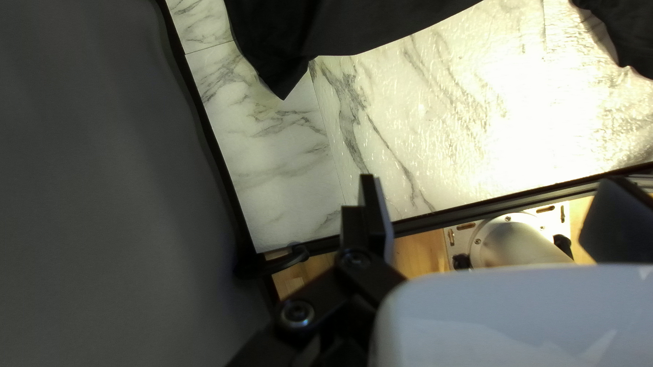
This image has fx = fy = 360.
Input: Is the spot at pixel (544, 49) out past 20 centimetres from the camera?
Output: yes
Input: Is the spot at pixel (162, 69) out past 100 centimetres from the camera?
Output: no
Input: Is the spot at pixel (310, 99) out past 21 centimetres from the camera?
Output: yes
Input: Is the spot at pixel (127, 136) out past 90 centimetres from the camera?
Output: no
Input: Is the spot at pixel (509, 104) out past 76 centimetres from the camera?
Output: no
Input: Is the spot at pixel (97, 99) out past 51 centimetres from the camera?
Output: no
